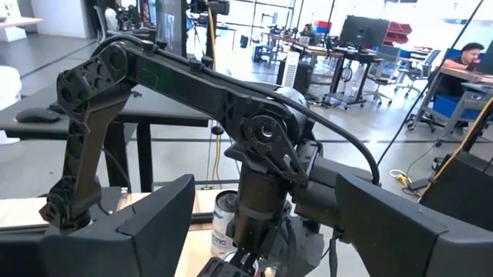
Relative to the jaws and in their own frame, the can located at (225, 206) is 5 cm left, 20 cm down and 26 cm forward.
